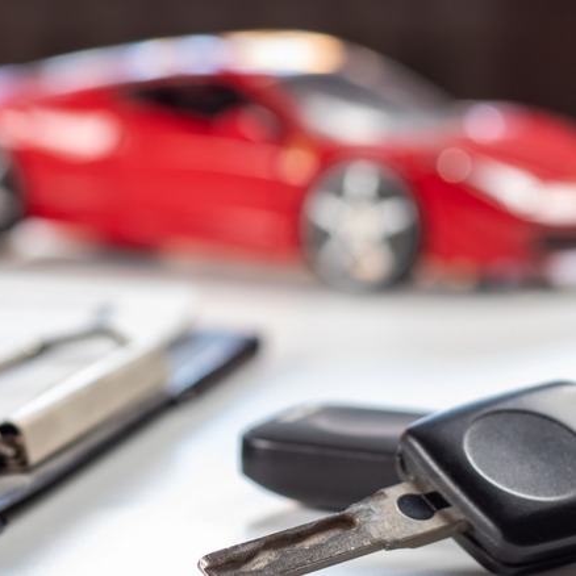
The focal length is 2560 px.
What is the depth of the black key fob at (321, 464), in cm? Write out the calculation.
Endpoints: (240, 451), (396, 462)
Real size ~ 3.2 cm
Size in the image = sqrt((396 - 240)**2 + (462 - 451)**2) = 156 px
Depth = focal length * real size / size in the image = 2560 * 3.2 / 156 = 52.5 cm
